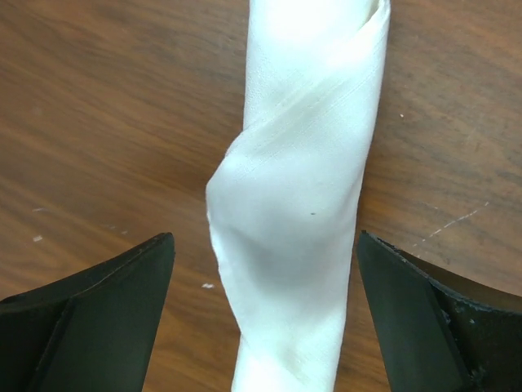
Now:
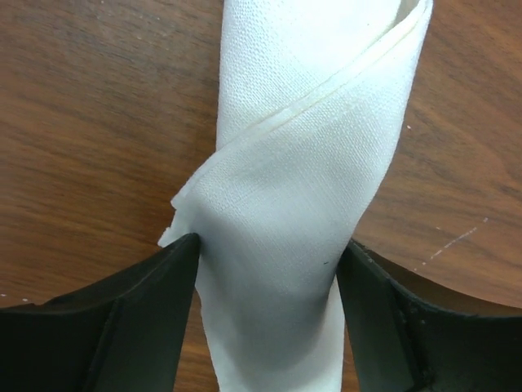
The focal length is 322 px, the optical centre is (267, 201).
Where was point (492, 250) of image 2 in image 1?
[496, 235]
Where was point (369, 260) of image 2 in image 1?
on the gripper
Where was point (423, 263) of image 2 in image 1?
[423, 240]
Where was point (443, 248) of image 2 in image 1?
[442, 228]
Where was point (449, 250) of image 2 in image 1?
[448, 230]
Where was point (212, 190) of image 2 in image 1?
[232, 156]
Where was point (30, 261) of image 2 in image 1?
[128, 206]
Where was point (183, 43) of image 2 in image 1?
[226, 57]
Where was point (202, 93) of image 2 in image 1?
[238, 91]
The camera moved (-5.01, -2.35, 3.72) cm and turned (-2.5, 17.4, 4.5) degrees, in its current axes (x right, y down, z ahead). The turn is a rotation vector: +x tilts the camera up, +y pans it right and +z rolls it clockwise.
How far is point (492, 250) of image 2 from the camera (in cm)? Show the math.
Match in image 1: (496, 235)
Lens distortion: small
Corrected for the turn = (496, 235) rotated by (2.5, -17.4, -4.5) degrees = (373, 205)
Disparity in x = 373 - 492 = -119 px
Pixels from centre = 373 - 267 = 106 px
Depth = (focal length × move right - pixels from centre × move ahead) / disparity = (322 × (-5.01) - 106 × 3.72) / (-119) = (-1613.22 - 394.32) / (-119) = -2007.54 / (-119) = 16.9 cm
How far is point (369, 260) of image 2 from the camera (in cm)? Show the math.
Match in image 1: it moves with the camera, so can't triangulate
Estimated depth ≈ 10.6 cm
